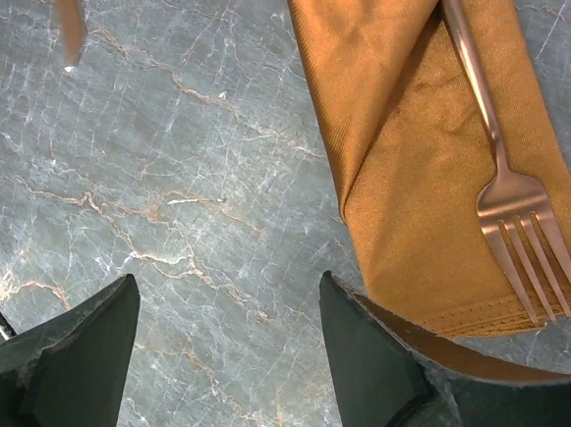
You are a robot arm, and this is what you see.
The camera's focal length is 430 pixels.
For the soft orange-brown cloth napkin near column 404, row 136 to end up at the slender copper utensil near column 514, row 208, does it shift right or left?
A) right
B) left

A

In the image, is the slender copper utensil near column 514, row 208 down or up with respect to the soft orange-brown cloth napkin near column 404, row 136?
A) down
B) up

A

